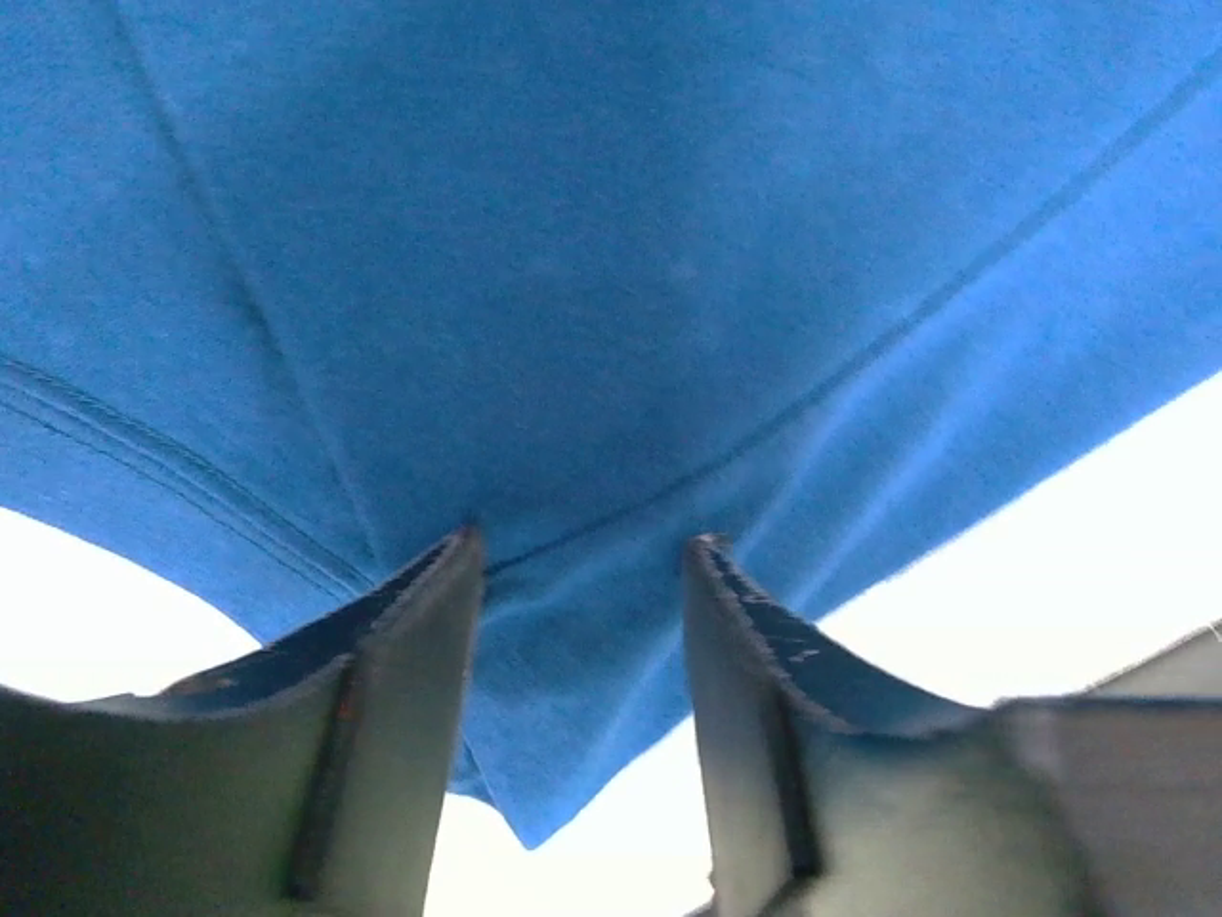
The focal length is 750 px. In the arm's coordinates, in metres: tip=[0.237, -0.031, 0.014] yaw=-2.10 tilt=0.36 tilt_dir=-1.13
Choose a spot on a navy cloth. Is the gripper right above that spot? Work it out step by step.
Navy cloth: pixel (604, 281)
Spot straight below the gripper: (575, 539)
Gap right in the image ≈ 0.007 m
Gap up in the image ≈ 0.053 m
Image right, in the arm's axes = (cos(yaw), sin(yaw)) = (cos(-2.10), sin(-2.10)) = (-0.505, -0.863)
Image up, in the arm's axes = (-sin(yaw), cos(yaw)) = (0.863, -0.505)
Move = gap right * image right + gap up * image up = 0.007 * (-0.505, -0.863) + 0.053 * (0.863, -0.505) = (0.042, -0.033) m
Target = tip + move = (0.237, -0.031) + (0.042, -0.033) = (0.279, -0.064) m
Distance to move = sqrt(0.042^2 + (-0.033)^2) = 0.053 m
Lined up (within 0.02 m)? 0.053 >= 0.02, so no
